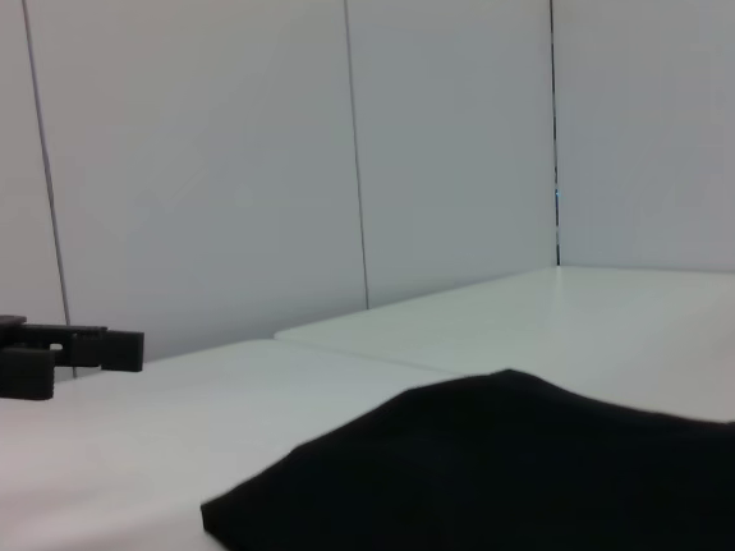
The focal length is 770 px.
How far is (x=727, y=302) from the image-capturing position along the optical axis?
0.878 metres

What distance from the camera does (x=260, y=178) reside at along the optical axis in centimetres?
96.8

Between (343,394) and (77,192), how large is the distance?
0.391 metres

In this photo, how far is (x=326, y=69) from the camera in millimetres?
1009

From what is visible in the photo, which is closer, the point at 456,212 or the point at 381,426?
the point at 381,426

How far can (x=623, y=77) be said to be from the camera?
1138 mm

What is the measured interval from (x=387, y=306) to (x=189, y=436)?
19.82 inches

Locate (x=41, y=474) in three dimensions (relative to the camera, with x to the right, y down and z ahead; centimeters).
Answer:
(-21.2, 13.0, 51.3)

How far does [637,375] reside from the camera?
620mm

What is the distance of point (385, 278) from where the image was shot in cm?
110.5

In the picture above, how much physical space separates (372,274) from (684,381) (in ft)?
1.822

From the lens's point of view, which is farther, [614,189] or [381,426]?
[614,189]

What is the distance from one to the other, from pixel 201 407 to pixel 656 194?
0.778 meters

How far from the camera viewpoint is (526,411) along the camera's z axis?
0.521 meters

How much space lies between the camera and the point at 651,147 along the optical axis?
1125 mm

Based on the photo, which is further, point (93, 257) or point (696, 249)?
point (696, 249)

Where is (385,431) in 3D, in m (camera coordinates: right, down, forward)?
(0.012, 0.101, 0.500)
